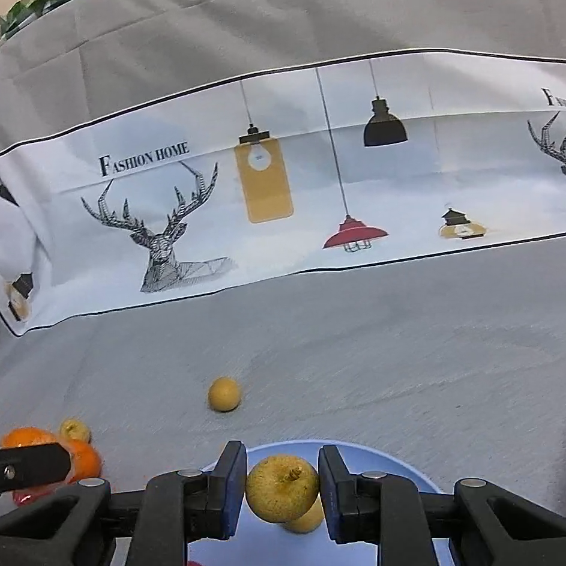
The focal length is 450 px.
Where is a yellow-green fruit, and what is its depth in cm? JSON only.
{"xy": [282, 484], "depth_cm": 12.9}
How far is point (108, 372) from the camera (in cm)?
43.0
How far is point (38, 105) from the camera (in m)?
0.521
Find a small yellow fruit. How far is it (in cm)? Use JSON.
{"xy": [225, 392], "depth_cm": 36.4}
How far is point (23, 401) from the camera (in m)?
0.415
